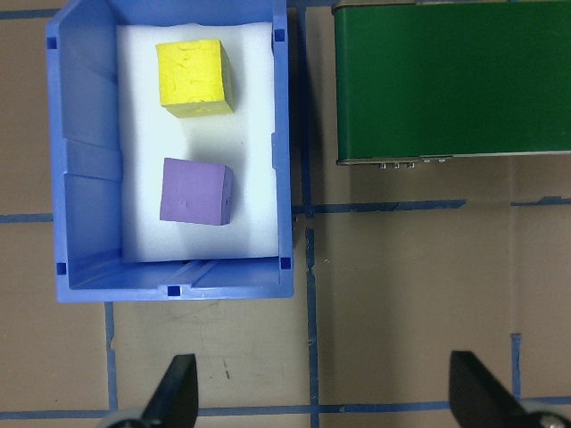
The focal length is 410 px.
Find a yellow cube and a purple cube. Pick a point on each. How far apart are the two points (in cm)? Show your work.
Yellow cube: at (194, 78), depth: about 38.6 cm
Purple cube: at (197, 190), depth: about 38.8 cm
Difference in the image plane: about 10.5 cm
Depth difference = 38.8 - 38.6 = 0.2 cm
Distance = sqrt(difference in the image plane^2 + depth difference^2) = sqrt(10.5^2 + 0.2^2) = 10.5 cm
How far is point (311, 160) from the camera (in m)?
0.47
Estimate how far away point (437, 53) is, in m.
0.40
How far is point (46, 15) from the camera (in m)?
0.47
